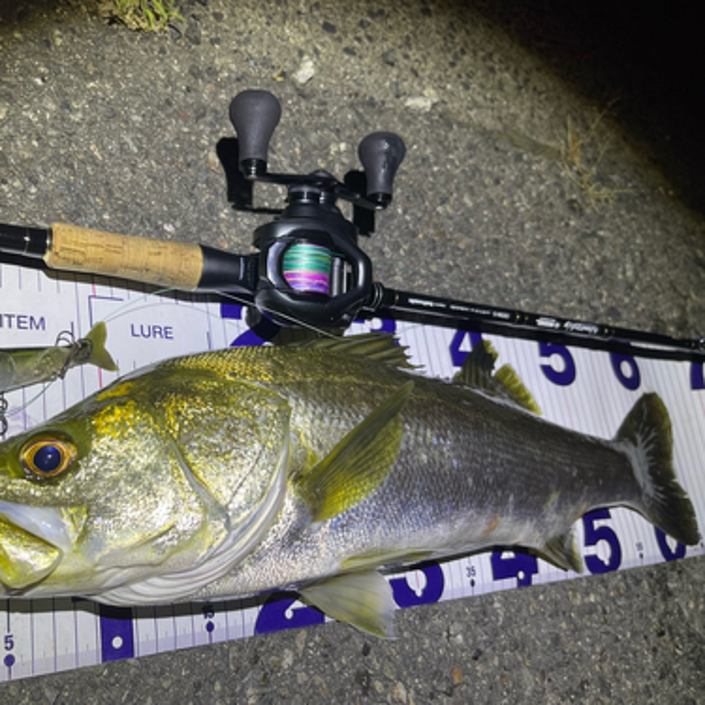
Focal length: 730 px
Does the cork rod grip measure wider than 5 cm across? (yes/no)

No

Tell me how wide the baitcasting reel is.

8 cm

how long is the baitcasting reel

14 cm

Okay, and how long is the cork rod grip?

8 cm

